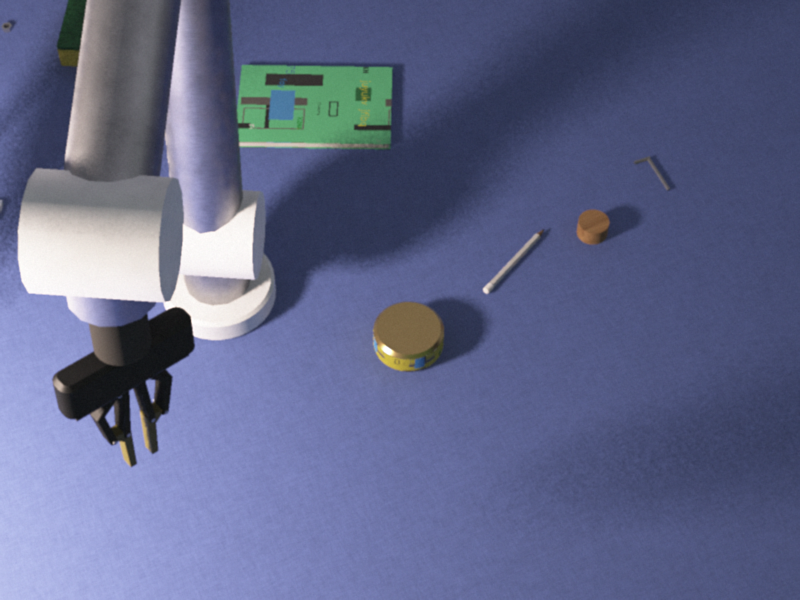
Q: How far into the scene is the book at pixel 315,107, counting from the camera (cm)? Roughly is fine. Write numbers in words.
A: Two hundred fourteen centimetres
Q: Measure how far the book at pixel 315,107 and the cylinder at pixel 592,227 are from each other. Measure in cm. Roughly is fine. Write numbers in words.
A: Forty-two centimetres
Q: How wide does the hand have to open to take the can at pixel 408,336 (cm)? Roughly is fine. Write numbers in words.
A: Eight centimetres
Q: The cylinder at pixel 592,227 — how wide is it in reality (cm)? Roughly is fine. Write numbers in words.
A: Four centimetres
